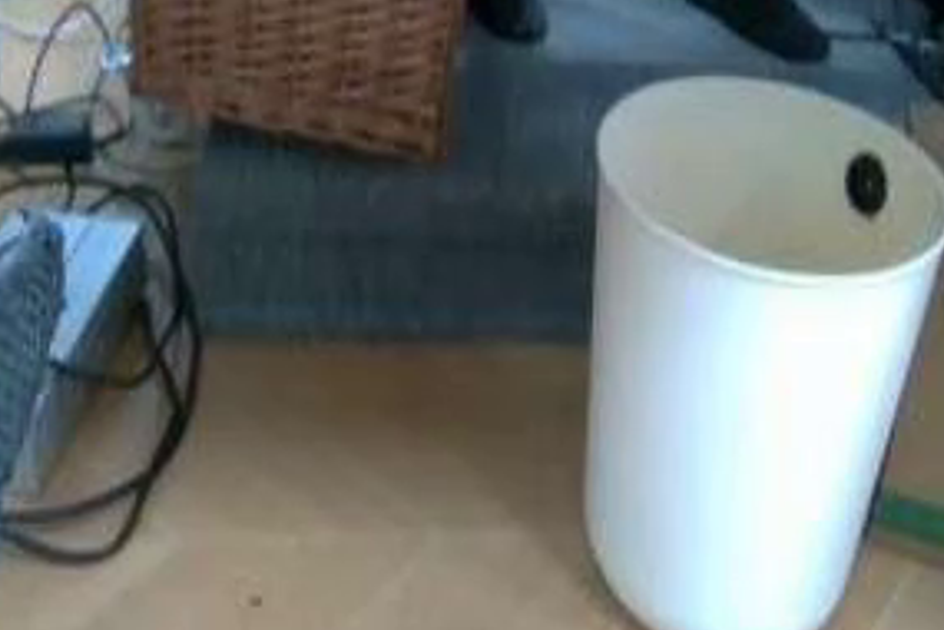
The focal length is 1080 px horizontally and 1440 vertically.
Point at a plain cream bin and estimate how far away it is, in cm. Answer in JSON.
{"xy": [753, 353], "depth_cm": 63.3}
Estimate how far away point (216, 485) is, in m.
0.865
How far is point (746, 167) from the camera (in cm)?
80.9
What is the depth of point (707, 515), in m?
0.691
